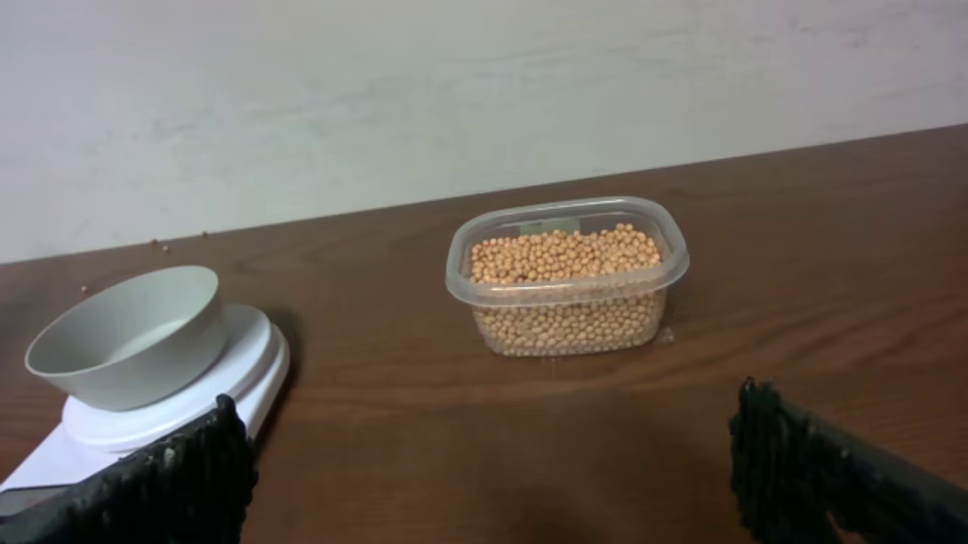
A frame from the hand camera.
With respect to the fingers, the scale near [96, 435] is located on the left.
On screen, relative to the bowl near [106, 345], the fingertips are lower.
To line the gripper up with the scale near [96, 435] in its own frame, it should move 9.6 inches to the left and 6.0 inches down.
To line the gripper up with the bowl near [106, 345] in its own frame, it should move 11.0 inches to the left and 5.2 inches down.
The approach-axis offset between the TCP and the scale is 6.4 inches.
